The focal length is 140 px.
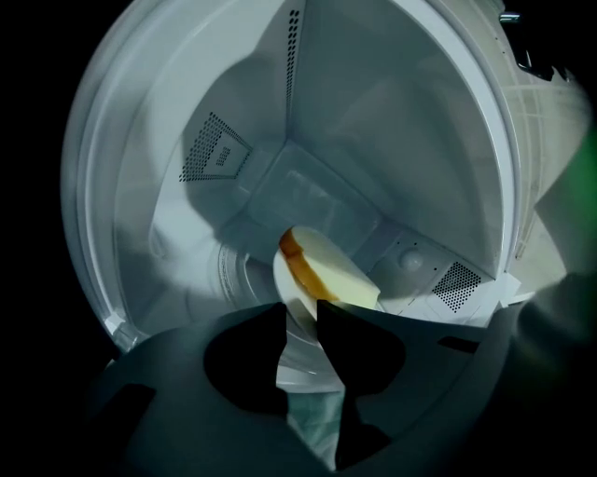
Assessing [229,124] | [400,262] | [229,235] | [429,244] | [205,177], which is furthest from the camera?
[400,262]

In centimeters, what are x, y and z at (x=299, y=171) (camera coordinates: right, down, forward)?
(-0.1, -12.5, 26.2)

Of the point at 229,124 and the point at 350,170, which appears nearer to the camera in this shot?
the point at 229,124

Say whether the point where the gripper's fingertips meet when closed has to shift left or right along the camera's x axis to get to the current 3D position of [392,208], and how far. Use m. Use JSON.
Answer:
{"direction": "right", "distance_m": 0.176}

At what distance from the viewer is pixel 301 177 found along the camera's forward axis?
266 mm

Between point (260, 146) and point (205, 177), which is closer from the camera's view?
point (205, 177)

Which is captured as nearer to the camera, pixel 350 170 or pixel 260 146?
pixel 260 146

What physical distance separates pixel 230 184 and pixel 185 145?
126 mm

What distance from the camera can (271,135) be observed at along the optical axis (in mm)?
189

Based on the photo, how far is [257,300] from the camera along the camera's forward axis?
0.380ft

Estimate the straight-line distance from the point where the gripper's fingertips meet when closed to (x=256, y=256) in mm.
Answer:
92

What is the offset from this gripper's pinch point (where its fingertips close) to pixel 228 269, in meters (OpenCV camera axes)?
(-0.075, -0.021, 0.011)

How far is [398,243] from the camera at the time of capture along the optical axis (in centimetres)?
25.5

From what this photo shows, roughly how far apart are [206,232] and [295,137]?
0.21 meters

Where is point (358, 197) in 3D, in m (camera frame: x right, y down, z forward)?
(0.130, -0.084, 0.296)

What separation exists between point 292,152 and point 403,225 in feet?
0.89

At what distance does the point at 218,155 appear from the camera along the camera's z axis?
11.6 cm

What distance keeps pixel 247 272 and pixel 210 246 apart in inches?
1.81

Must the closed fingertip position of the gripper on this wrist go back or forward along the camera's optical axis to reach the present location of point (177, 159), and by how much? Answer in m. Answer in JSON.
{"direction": "back", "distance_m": 0.040}

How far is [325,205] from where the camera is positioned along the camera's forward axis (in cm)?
29.6

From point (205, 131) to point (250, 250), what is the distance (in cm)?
13.5

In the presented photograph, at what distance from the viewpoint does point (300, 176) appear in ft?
0.87

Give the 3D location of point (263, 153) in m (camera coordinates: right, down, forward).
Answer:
(-0.062, -0.138, 0.213)

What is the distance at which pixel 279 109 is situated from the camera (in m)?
0.13

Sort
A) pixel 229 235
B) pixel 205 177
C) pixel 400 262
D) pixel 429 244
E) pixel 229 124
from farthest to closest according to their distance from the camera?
pixel 400 262, pixel 429 244, pixel 229 235, pixel 205 177, pixel 229 124

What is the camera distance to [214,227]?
0.14 metres

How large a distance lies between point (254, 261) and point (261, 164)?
0.17m
